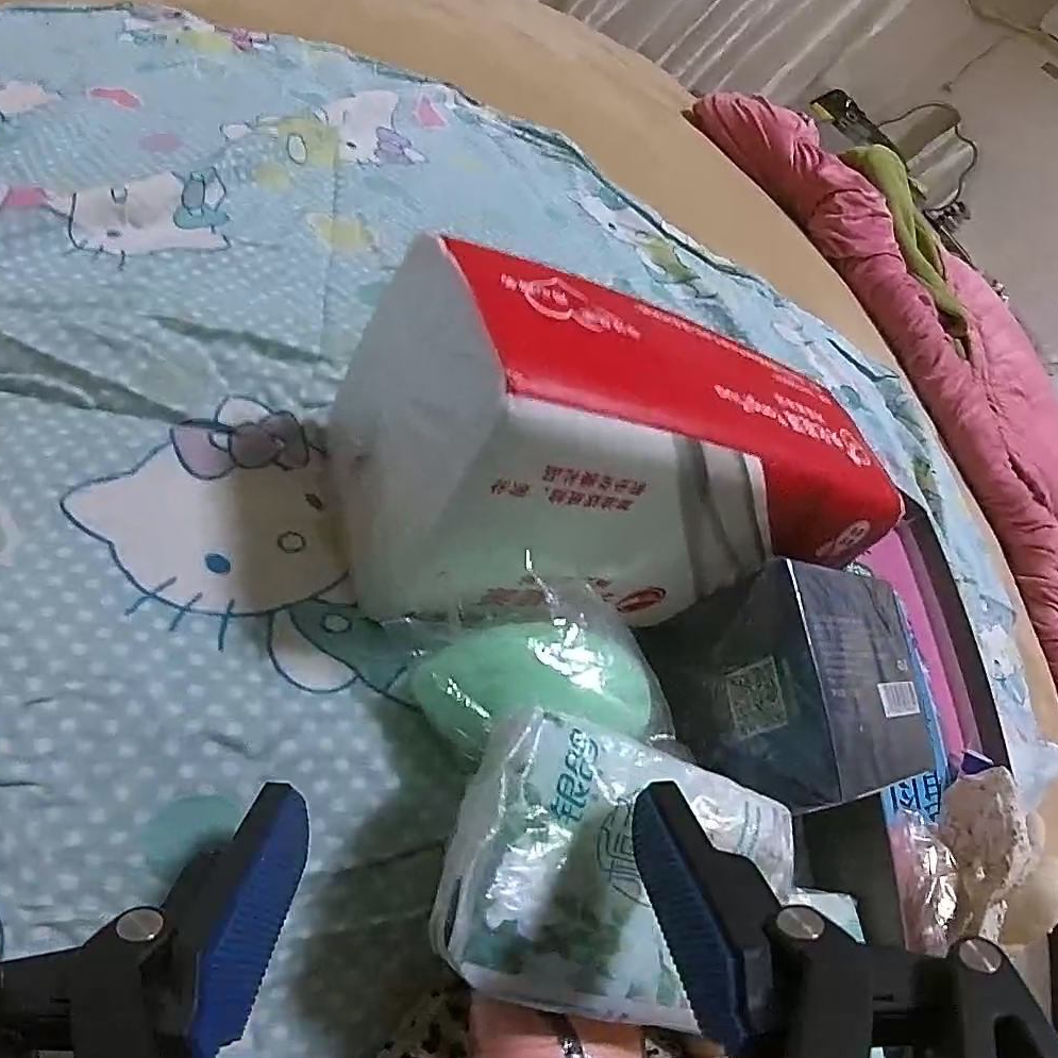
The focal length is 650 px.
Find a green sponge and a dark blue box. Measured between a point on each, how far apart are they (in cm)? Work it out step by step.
Green sponge: pixel (536, 681), depth ~ 15.0 cm
Dark blue box: pixel (812, 691), depth ~ 16.1 cm
Gap in the image plane ~ 7.8 cm
Depth gap = 16.1 - 15.0 = 1.1 cm
Distance = sqrt(gap in the image plane**2 + depth gap**2) = sqrt(7.8**2 + 1.1**2) = 7.9 cm
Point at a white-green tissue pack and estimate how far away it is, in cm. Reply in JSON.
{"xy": [568, 872], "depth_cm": 11.3}
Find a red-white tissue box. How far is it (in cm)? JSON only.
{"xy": [610, 447], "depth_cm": 12.8}
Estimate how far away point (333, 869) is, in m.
0.139
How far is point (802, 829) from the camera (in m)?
0.233
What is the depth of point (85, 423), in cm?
14.9
